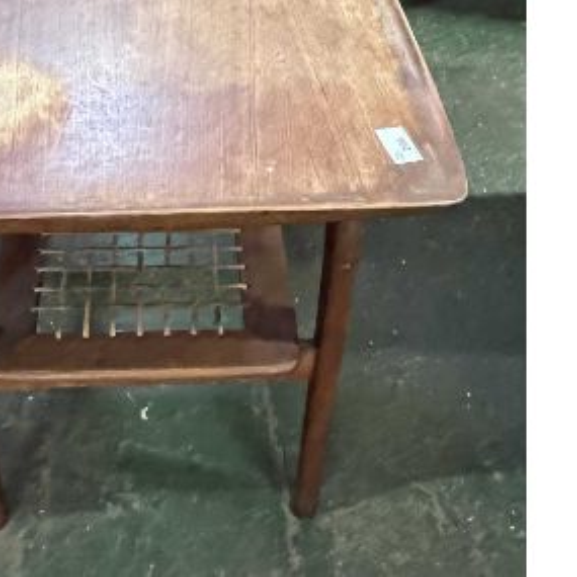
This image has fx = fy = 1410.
Between the surface at (363, 49) and the lattice mesh panel @ (138, 284), the one more in the foreground is the surface at (363, 49).
Between the surface at (452, 341) and the surface at (399, 199), the one more in the foreground is the surface at (399, 199).
Between the surface at (300, 209) and the lower shelf @ (140, 312), the one more in the foreground is the surface at (300, 209).
The real-world distance between the surface at (363, 49) and the lattice mesh panel @ (138, 284) is approximately 0.36m.
The depth of the wooden table is 1.19m.
The lower shelf @ (140, 312) and the wooden table @ (128, 120) sit about 0.25m from each other.
